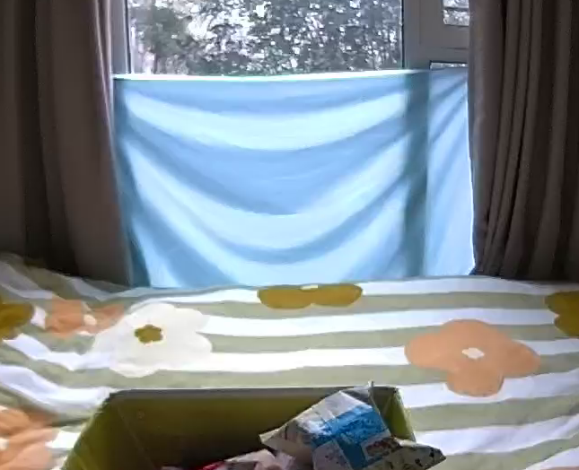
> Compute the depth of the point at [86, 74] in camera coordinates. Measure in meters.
1.435 m.
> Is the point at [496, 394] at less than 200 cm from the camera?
Yes.
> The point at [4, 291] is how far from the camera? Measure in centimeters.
133.6 cm.
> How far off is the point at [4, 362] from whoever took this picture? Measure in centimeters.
107.1 cm.
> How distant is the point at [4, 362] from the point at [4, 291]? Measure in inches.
12.8 in.
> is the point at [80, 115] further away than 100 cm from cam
Yes.
